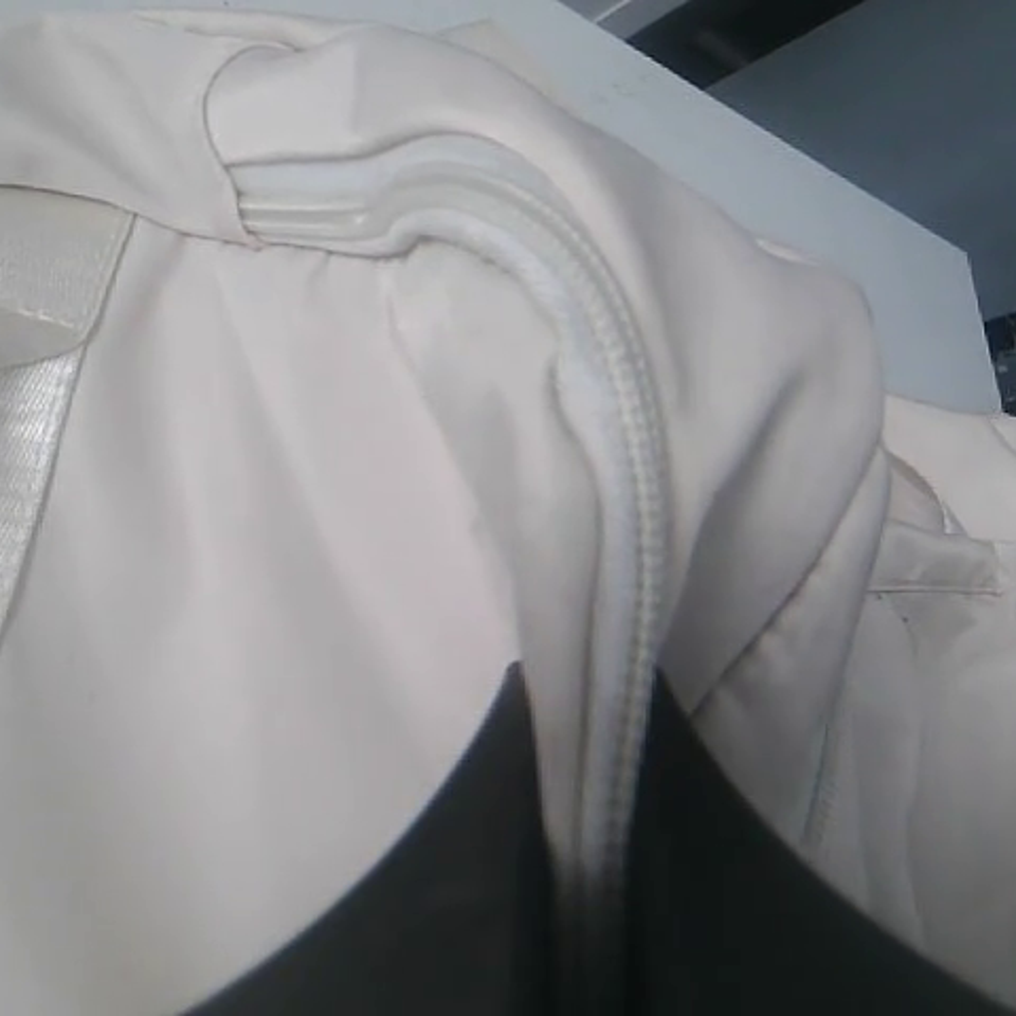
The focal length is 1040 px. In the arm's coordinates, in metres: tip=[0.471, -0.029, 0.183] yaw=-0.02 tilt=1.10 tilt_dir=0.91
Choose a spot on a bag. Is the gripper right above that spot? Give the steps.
Bag: pixel (625, 657)
Spot straight below the gripper: (90, 815)
Offset right in the image ≈ -0.006 m, after correcting for the viewing angle (in raw pixels, the point is right of the landing spot)
Offset up in the image ≈ 0.007 m
Image right, in the arm's axes = (cos(yaw), sin(yaw)) = (cos(-0.02), sin(-0.02)) = (1.000, -0.020)
Image up, in the arm's axes = (-sin(yaw), cos(yaw)) = (0.020, 1.000)
Move = offset right × image right + offset up × image up = -0.006 × (1.000, -0.020) + 0.007 × (0.020, 1.000) = (-0.006, 0.007) m
Target = tip + move = (0.471, -0.029) + (-0.006, 0.007) = (0.465, -0.022) m
Length of the move = √((-0.006)² + 0.007²) = 0.009 m
Lined up (within 0.02 m)? 0.009 < 0.02, so yes
